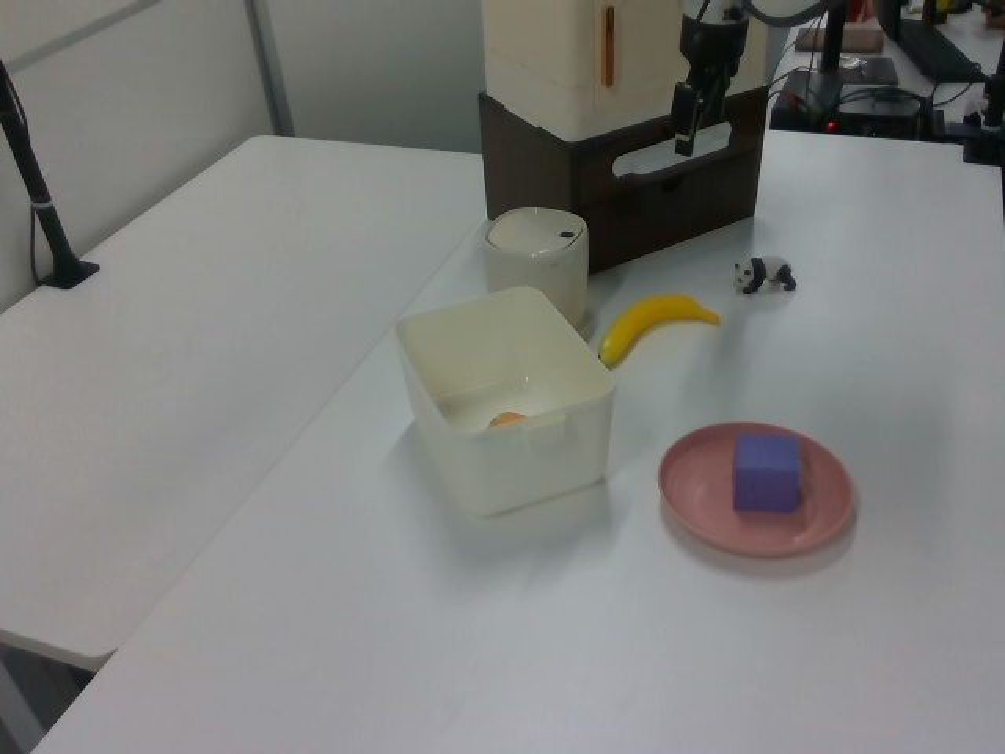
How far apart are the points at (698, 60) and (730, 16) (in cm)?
6.6
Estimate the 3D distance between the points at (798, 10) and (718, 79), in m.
0.21
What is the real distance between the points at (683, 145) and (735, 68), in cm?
12.8
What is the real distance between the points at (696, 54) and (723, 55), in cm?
3.0
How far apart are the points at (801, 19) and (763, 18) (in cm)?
3.5
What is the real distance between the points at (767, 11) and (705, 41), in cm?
15.8
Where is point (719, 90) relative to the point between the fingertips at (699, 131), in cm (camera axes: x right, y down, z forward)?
2.4, -5.0, -0.5
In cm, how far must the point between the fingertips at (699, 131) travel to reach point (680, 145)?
5.6
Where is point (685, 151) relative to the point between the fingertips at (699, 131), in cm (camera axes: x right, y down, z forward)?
-2.5, 3.4, -3.7
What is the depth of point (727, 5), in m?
1.02
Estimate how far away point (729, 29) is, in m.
1.06
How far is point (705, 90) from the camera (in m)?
1.12
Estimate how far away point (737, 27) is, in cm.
105.9
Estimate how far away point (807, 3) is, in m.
0.90
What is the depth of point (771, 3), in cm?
90.4
